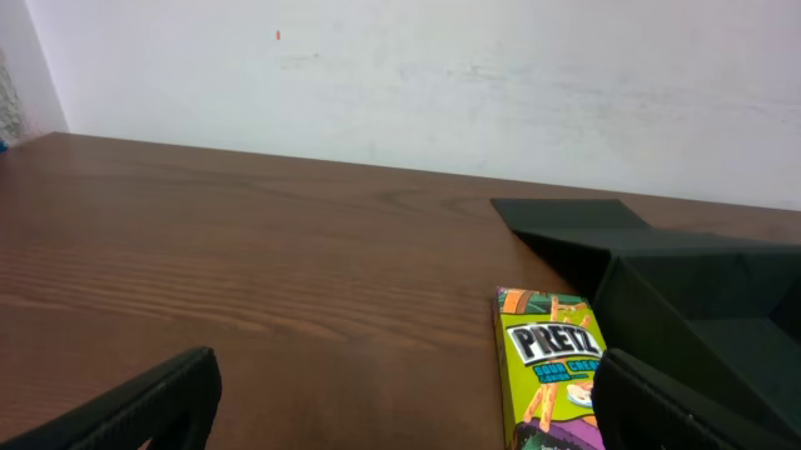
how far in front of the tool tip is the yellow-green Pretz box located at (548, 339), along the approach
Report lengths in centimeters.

15.7 centimeters

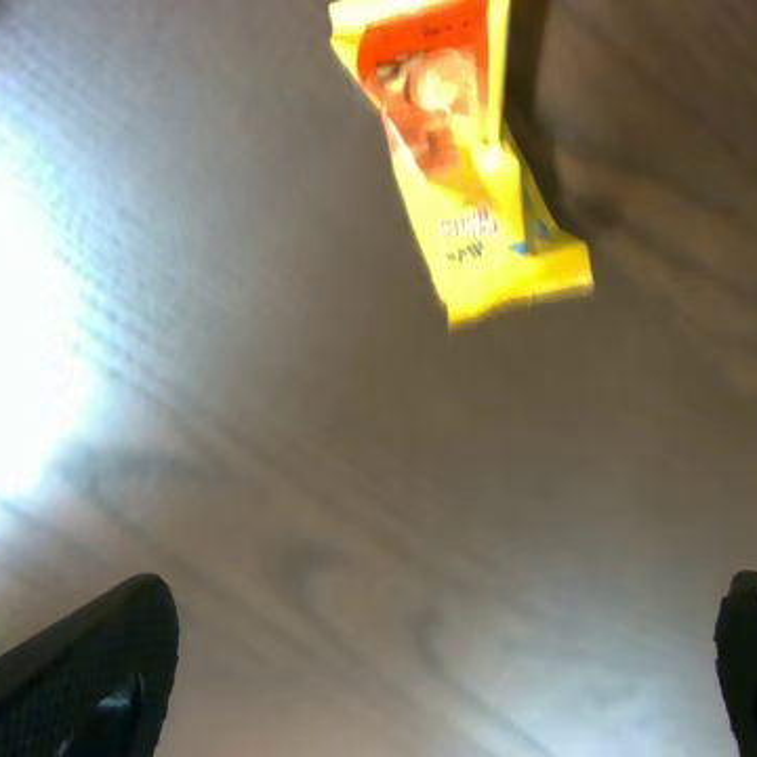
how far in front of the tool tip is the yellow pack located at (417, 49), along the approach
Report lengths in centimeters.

16.1 centimeters

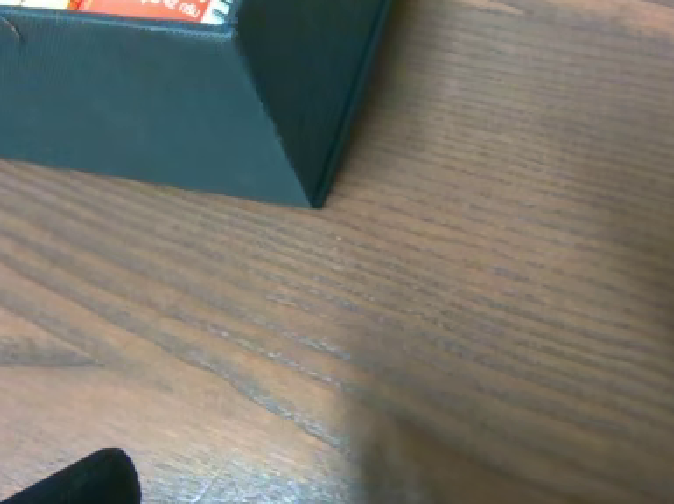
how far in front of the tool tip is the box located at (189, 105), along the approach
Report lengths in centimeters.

8.8 centimeters

